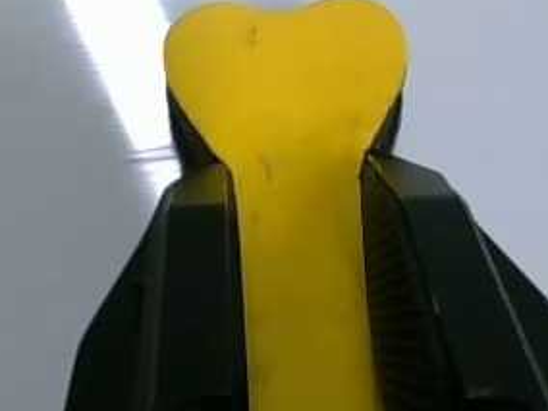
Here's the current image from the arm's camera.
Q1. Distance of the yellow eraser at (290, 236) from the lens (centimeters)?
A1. 10 cm.

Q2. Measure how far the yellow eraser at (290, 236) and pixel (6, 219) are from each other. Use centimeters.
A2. 5 cm.

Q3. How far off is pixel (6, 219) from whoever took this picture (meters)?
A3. 0.12 m.

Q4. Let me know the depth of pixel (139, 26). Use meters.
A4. 0.13 m.

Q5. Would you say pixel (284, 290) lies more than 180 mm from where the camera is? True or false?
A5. False.

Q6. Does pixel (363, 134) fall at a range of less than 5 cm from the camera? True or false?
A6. False.

